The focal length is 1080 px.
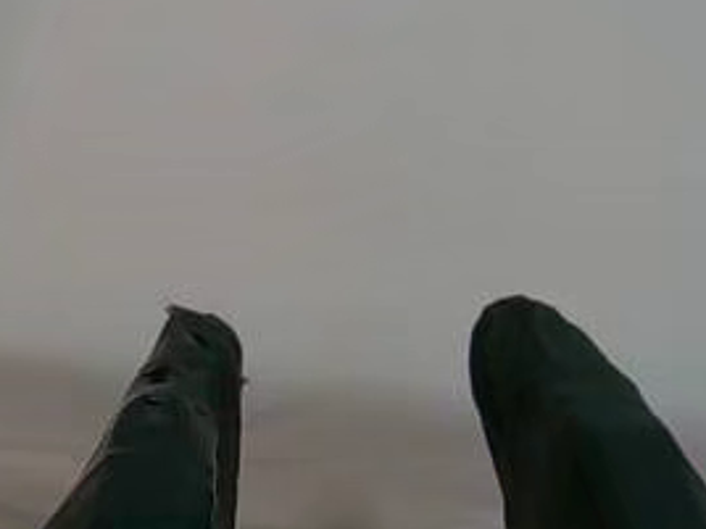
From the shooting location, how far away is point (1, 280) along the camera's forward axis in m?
0.218

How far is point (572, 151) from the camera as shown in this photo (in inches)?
8.47

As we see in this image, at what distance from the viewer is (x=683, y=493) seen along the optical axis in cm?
7.7

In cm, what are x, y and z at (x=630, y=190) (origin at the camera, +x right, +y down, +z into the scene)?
(5.2, -1.4, 20.9)

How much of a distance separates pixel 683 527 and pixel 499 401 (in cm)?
2.7

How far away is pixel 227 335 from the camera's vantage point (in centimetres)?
10.8

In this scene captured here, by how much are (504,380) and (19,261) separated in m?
0.147

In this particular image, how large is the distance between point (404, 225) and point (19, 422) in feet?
0.290

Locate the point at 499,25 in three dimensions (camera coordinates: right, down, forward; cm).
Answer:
(3.1, -5.3, 23.8)

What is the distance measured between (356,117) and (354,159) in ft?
0.037

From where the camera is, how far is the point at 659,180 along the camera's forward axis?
0.690ft

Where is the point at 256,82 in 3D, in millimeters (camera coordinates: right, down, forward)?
(-22, -40, 234)

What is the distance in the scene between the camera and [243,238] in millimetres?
213

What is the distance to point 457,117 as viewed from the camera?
223 mm

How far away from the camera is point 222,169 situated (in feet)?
0.730

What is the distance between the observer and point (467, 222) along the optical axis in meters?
0.207
